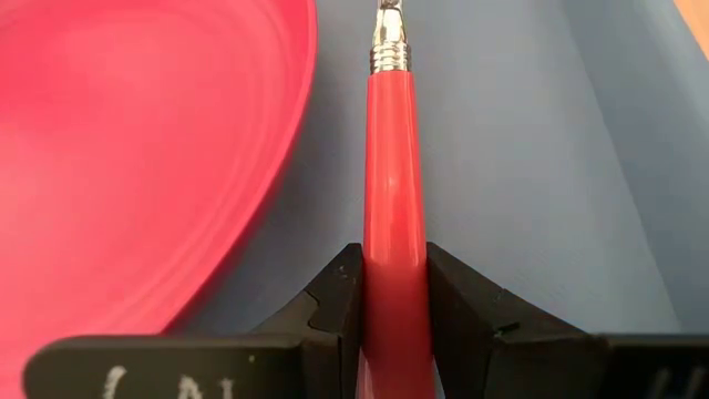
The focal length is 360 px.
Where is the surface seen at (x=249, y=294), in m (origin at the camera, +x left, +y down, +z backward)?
(0.032, 0.027, -0.106)

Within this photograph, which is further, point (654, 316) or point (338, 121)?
point (338, 121)

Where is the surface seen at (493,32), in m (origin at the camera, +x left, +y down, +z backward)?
(-0.050, -0.063, -0.131)

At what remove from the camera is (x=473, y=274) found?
0.272ft

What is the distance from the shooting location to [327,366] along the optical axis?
0.167 feet

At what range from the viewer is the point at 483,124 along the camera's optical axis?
0.12 meters

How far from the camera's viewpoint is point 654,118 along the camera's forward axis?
10.1cm

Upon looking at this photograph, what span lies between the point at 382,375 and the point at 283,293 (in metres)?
0.04

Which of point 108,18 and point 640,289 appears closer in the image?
point 640,289

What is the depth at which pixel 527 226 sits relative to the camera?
0.10m

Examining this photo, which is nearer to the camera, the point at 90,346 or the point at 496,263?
the point at 90,346

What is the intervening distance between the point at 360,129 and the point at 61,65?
139 millimetres

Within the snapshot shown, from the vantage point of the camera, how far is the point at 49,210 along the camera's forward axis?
0.13 metres

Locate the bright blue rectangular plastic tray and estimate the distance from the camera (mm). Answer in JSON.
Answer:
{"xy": [532, 166], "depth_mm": 108}

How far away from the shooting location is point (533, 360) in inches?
1.84

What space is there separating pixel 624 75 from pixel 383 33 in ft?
0.25

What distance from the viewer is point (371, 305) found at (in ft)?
0.29

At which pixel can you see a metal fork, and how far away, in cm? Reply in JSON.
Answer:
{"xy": [397, 222], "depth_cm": 9.4}

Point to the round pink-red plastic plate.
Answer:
(133, 155)
